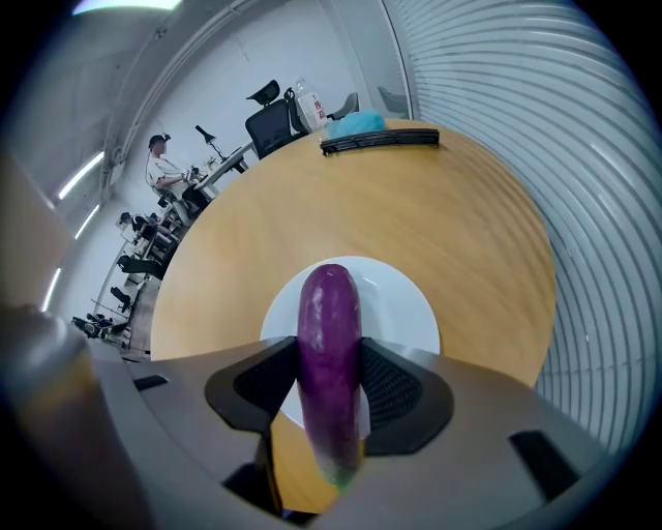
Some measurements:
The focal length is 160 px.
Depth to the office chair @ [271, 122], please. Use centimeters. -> 103.9
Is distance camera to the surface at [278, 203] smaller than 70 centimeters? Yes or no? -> Yes
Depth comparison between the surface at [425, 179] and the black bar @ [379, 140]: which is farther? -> black bar @ [379, 140]
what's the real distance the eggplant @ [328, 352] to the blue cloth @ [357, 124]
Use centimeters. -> 52.6
